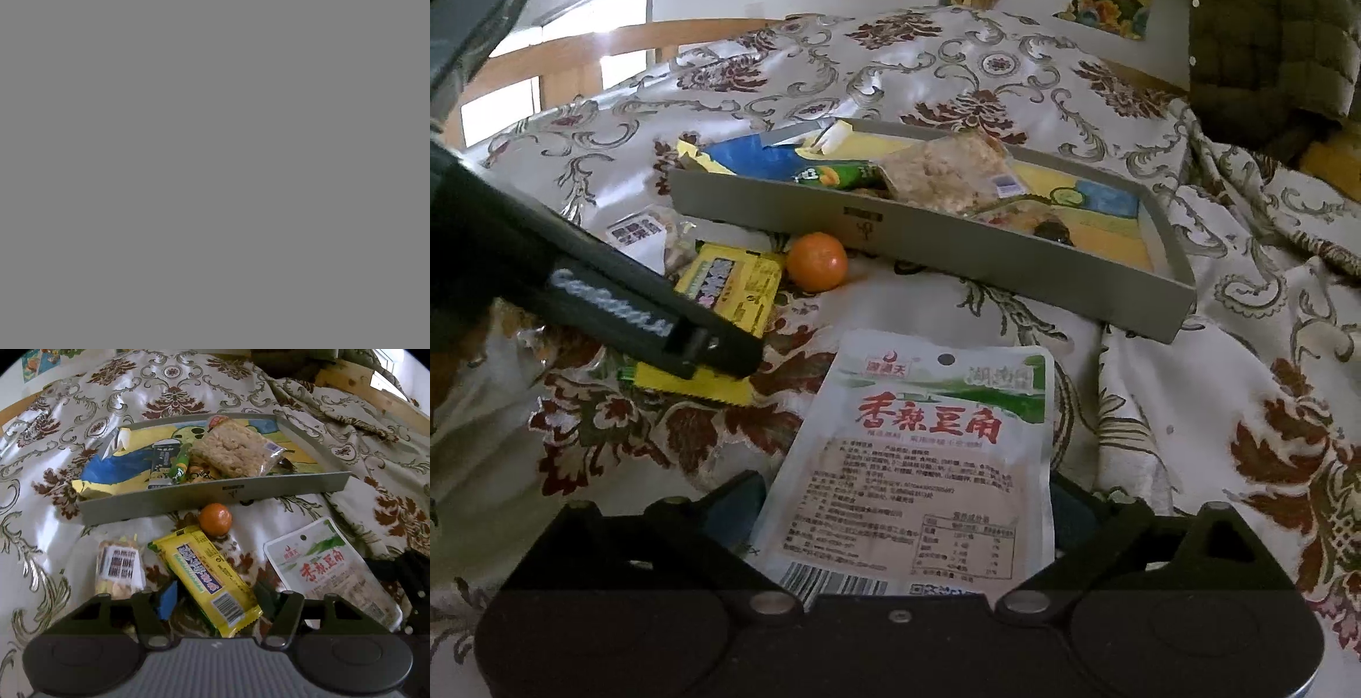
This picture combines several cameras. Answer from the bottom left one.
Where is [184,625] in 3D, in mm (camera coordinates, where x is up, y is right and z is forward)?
(-67, -24, 136)

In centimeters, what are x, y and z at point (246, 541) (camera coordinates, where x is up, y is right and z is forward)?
(-0.7, 2.9, 20.5)

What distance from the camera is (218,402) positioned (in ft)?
1.50

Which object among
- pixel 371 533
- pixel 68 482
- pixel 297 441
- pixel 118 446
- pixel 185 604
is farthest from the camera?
pixel 297 441

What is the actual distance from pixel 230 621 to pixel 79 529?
187 mm

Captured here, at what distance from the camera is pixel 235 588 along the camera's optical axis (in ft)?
0.50

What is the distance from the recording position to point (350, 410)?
1.222 ft

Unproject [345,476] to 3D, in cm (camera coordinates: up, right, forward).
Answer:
(8.4, 18.1, 23.2)

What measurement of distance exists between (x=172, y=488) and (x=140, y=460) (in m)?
0.15

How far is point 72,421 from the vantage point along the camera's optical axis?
333 millimetres

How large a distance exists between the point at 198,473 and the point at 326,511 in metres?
0.17

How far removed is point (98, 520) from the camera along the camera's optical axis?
19.0cm

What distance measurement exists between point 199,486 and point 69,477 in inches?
7.69

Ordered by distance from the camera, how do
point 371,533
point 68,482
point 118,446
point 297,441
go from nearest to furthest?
point 371,533 < point 68,482 < point 118,446 < point 297,441

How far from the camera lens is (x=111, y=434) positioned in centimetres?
30.4

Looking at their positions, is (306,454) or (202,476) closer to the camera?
(202,476)

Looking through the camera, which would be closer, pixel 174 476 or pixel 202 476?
pixel 174 476

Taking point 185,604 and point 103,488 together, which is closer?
point 185,604

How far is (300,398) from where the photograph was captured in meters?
0.47

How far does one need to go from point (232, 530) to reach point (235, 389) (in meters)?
0.51

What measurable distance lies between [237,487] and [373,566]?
174 mm

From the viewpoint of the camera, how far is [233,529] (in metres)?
0.21

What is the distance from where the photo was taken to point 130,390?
15.42 inches
